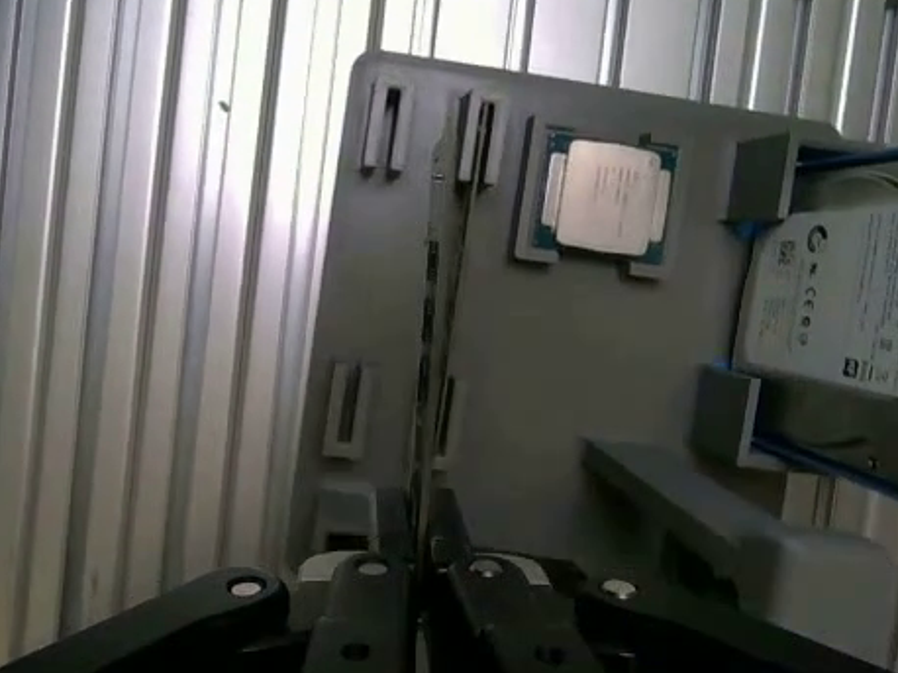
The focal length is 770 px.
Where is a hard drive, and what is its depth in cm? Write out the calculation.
Location: (873, 307)
Opposite edges: (857, 207), (857, 389)
Apparent span = 389 - 207 = 182 px
True span ≈ 6.1 cm
Depth = focal length × true span / apparent span = 770 × 6.1 / 182 = 25.8 cm
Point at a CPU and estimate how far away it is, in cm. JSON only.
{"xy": [602, 193], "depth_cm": 30.0}
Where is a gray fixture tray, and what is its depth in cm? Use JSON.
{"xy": [589, 383], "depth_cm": 31.8}
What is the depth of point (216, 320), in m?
0.32
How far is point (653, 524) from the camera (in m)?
0.32
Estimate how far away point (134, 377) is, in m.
0.32
